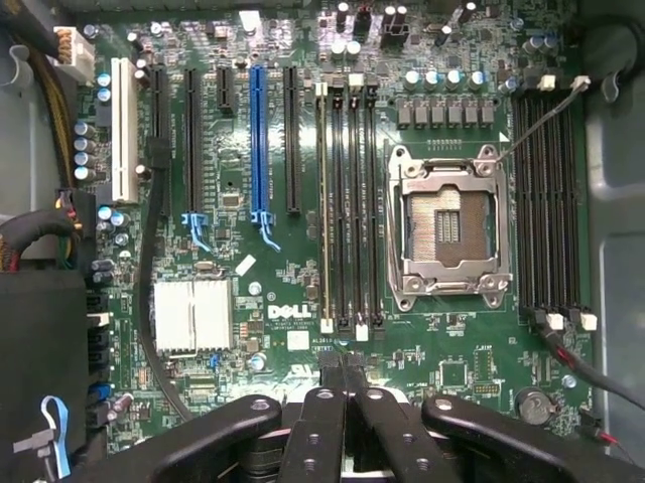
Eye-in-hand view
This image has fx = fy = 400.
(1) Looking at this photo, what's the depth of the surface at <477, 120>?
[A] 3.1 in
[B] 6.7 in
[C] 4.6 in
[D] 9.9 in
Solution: [D]
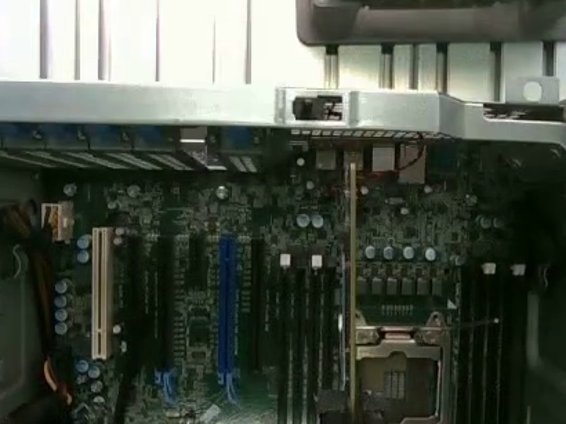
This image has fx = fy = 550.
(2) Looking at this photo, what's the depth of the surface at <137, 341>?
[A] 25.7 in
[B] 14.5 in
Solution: [B]
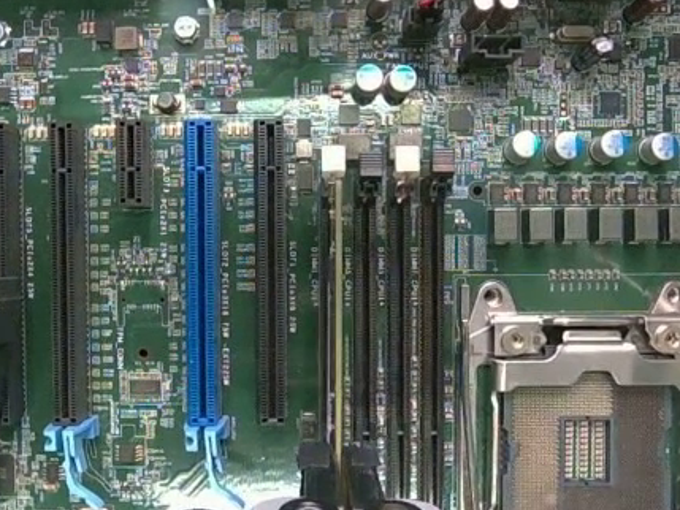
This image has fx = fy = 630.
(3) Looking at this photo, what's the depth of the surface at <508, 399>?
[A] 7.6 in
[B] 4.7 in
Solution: [A]
